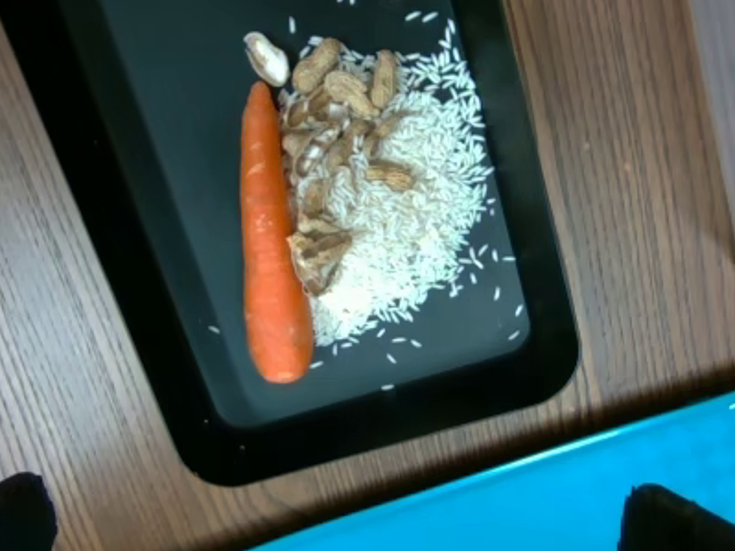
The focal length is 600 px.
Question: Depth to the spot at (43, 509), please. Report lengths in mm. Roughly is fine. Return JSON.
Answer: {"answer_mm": 90}

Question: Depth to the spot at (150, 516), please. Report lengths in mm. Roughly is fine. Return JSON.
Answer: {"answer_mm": 319}

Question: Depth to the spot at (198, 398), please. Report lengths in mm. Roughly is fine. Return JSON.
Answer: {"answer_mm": 297}

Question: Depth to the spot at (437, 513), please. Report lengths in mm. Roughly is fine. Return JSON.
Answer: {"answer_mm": 322}

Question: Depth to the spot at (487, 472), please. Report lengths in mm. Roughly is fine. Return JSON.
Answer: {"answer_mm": 308}

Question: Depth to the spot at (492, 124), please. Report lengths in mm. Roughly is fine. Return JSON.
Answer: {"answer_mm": 275}

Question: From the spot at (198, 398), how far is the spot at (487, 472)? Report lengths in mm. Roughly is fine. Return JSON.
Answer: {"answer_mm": 153}

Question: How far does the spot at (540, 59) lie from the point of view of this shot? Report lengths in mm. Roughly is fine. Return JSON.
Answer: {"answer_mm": 278}

